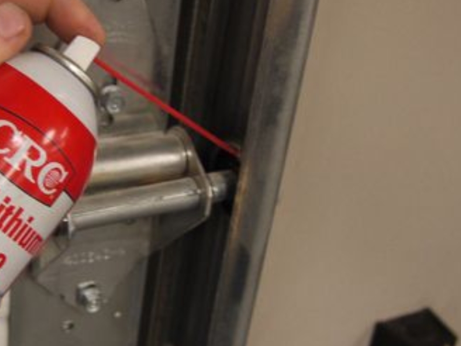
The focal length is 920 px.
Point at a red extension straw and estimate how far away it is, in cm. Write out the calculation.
Position in the image: (167, 108)
Endpoints: (95, 59), (239, 156)
Span in the image = √((239 - 95)² + (156 - 59)²) = 174 px
Real span ≈ 8.0 cm
Depth = focal length · real span / span in the image = 920 · 8.0 / 174 = 42.3 cm
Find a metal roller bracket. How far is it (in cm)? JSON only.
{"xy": [128, 160], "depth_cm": 42.6}
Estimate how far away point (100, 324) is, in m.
0.481
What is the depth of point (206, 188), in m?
0.428
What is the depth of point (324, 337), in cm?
57.8
